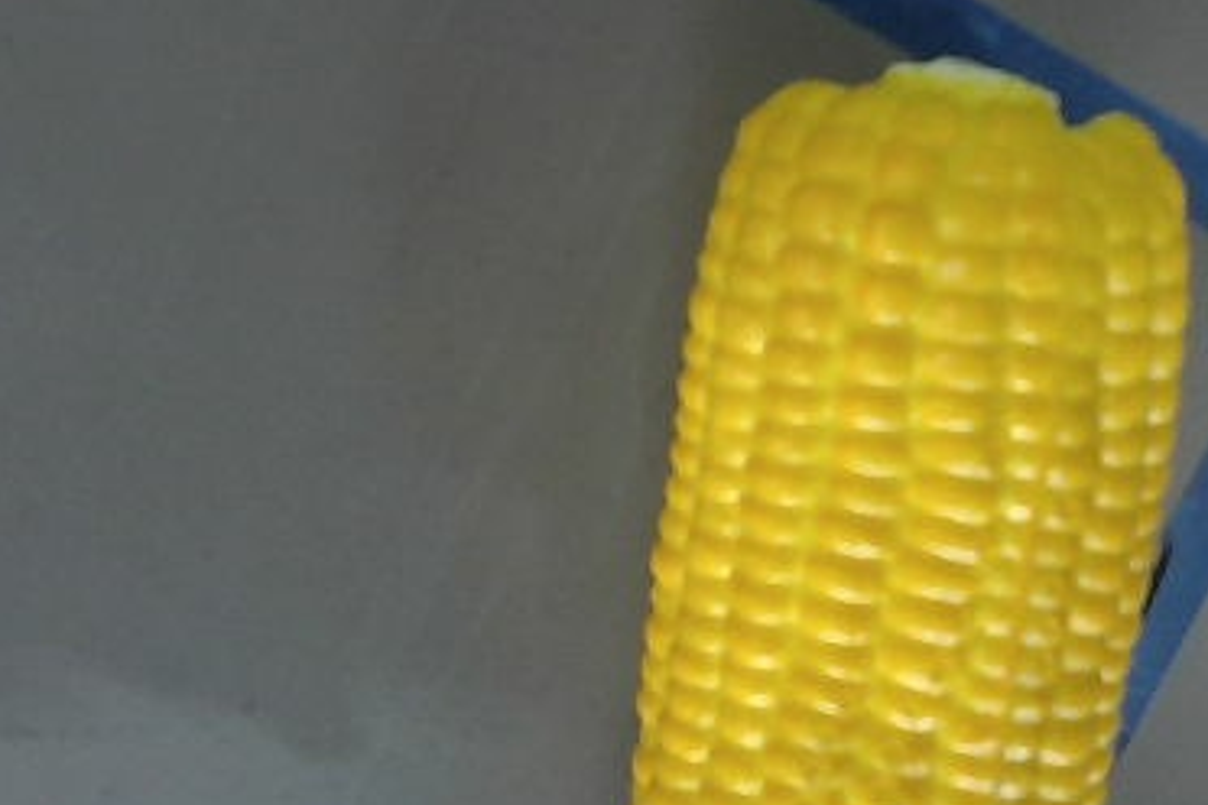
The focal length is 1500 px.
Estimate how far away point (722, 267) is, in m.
0.154
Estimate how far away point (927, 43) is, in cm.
18.2
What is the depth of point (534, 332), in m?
0.178
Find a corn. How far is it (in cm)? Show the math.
Position in the image: (917, 459)
Edges: (652, 563), (1134, 637)
Size in the image = sqrt((1134 - 652)^2 + (637 - 563)^2) = 488 px
True size ≈ 5.0 cm
Distance = focal length * true size / size in the image = 1500 * 5.0 / 488 = 15.4 cm
